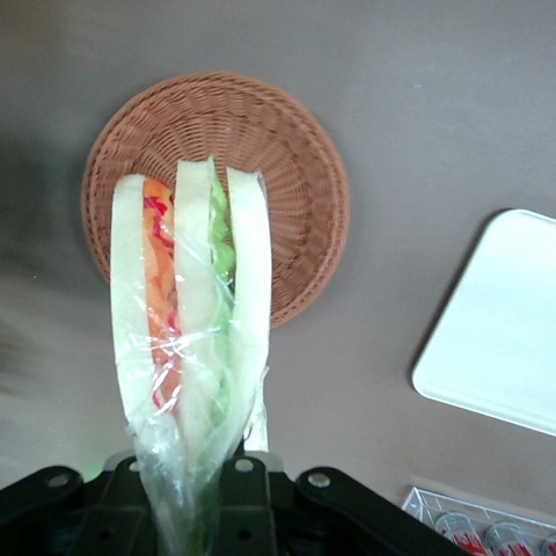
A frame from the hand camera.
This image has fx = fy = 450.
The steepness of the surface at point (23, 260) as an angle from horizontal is 0 deg.
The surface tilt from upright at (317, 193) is 30 deg.
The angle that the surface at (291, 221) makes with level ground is 1 deg.
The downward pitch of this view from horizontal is 71 deg.
